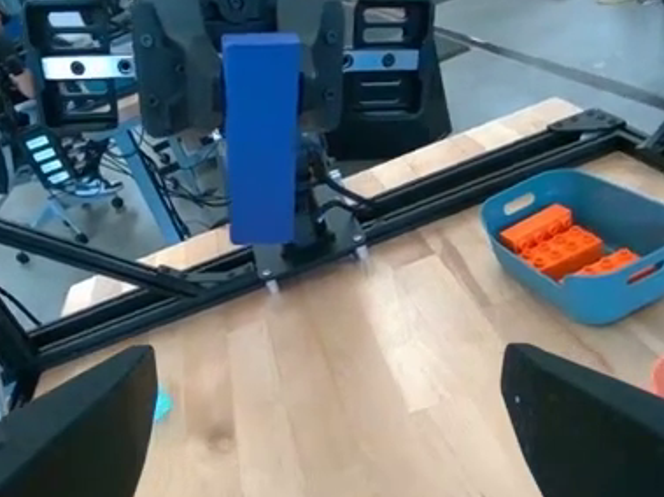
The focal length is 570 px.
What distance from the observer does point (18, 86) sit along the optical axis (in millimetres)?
1969

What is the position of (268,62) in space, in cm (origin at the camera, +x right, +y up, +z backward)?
(-2.2, 6.4, -19.6)

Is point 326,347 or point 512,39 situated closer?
point 326,347

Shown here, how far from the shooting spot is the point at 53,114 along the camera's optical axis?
0.874ft

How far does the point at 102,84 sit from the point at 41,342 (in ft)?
1.62

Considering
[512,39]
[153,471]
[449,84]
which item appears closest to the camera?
[153,471]

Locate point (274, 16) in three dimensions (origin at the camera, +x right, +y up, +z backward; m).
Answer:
(-0.027, 0.107, -0.263)

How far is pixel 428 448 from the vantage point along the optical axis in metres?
0.41

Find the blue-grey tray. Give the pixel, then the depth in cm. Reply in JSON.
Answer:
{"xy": [589, 245], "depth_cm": 50.5}

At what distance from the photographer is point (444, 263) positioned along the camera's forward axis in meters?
0.59

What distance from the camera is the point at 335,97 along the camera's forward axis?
0.889ft

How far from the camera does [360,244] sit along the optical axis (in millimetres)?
632

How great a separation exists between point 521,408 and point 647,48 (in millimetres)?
3519

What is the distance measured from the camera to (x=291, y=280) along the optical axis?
64.1 centimetres

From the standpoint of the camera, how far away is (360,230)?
649 mm

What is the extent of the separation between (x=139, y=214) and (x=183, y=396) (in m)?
2.68

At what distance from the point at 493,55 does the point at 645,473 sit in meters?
3.92

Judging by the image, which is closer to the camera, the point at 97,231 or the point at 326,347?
the point at 326,347
